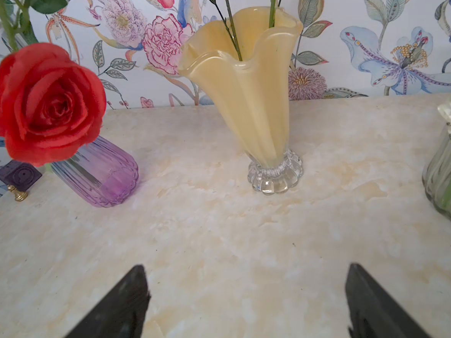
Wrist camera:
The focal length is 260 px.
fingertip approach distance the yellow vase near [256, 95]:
20.4 centimeters
